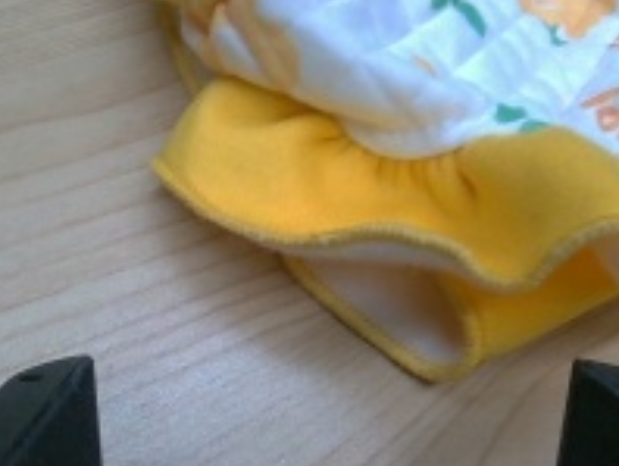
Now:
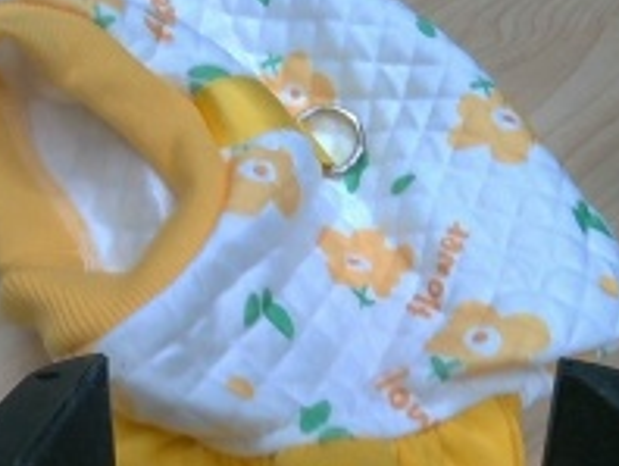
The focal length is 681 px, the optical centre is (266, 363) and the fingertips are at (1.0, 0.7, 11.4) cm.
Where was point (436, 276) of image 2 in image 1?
out of view
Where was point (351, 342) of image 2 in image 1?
[543, 69]
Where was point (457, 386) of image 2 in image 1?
out of view
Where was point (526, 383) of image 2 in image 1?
out of view
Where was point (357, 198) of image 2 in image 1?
out of view
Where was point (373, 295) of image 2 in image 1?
[565, 36]
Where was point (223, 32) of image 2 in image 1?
out of view
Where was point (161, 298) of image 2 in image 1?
out of view
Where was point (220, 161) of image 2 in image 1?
out of view
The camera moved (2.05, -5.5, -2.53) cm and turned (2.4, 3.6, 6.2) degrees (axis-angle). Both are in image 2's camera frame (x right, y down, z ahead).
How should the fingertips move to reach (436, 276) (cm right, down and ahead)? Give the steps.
Same point in image 1: out of view, so can't triangulate
Estimated depth ≈ 17.8 cm
Right of the camera = (x - centre x) · depth / focal length = (436 - 266) · 17.8 / 681 = 4.4 cm
Down from the camera = (y - centre y) · depth / focal length = (276 - 363) · 17.8 / 681 = -2.3 cm
From the fingertips = (right, down, depth) - fingertips = (4.4, -2.3, 17.8) - (1.0, 0.7, 11.4) = (3.4, -3.0, 6.4) cm
Between the fingers? no
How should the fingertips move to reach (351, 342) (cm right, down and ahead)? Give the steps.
Same point in image 1: (543, 69)
Lens distortion: small
Without the rotation = (543, 69) rotated by (-2.4, -3.6, -6.2) degrees = (460, 83)
Parallax in y = 83 - 342 = -259 px
Pixels from centre = 83 - 363 = -280 px
Depth = (focal length · move down - pixels from centre · move ahead) / parallax = (681 · (-5.5) - (-280) · (-2.53)) / (-259) = (-3745.5 - 708.4) / (-259) = -4453.9 / (-259) = 17.2 cm
Right of the camera = (x - centre x) · depth / focal length = (351 - 266) · 17.2 / 681 = 2.1 cm
Down from the camera = (y - centre y) · depth / focal length = (342 - 363) · 17.2 / 681 = -0.5 cm
From the fingertips = (right, down, depth) - fingertips = (2.1, -0.5, 17.2) - (1.0, 0.7, 11.4) = (1.1, -1.2, 5.8) cm
Between the fingers? no
